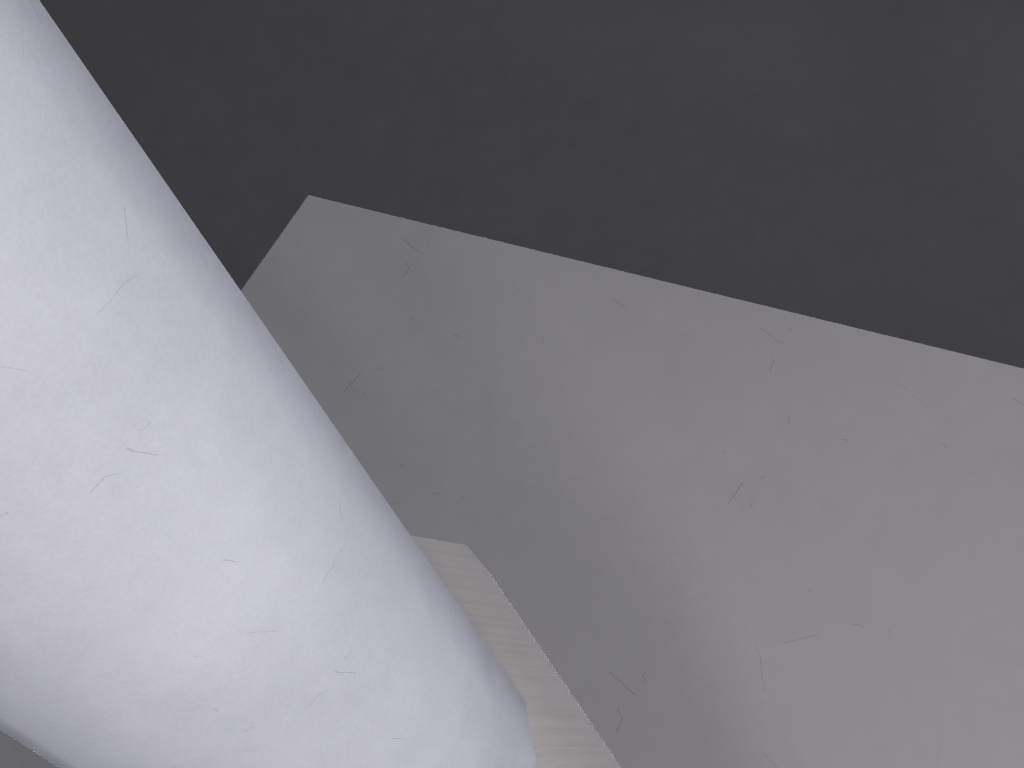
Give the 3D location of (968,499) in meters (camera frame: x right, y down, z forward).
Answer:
(0.192, 0.049, 0.626)

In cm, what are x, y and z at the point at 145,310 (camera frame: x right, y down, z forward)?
(-5.0, -1.0, 20.3)

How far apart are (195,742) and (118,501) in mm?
66

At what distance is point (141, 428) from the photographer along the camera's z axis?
0.676ft

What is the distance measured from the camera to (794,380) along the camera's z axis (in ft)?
2.22

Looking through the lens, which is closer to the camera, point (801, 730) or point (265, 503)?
point (265, 503)

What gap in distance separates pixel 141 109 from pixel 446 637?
5.323 ft

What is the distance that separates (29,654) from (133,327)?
0.182 feet

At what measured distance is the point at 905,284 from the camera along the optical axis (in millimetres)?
1506

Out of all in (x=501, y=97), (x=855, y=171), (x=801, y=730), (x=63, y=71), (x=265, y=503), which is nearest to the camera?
(x=63, y=71)

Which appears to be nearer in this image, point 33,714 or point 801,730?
point 33,714

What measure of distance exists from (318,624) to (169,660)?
3.1 cm

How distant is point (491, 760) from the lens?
344 mm

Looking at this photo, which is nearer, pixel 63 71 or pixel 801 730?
pixel 63 71

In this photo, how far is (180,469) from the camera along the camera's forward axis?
21.6 centimetres

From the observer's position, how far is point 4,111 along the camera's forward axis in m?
0.17

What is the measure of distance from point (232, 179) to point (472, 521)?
1.16 metres

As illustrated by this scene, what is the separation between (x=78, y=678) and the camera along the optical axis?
0.23m

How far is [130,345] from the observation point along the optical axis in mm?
201

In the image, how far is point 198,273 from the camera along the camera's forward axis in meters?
0.22

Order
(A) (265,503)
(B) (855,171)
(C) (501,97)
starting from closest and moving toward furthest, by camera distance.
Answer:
(A) (265,503), (B) (855,171), (C) (501,97)

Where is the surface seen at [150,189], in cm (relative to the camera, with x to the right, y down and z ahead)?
(-5.2, -2.8, 21.2)

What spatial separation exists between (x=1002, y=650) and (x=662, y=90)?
123.5cm
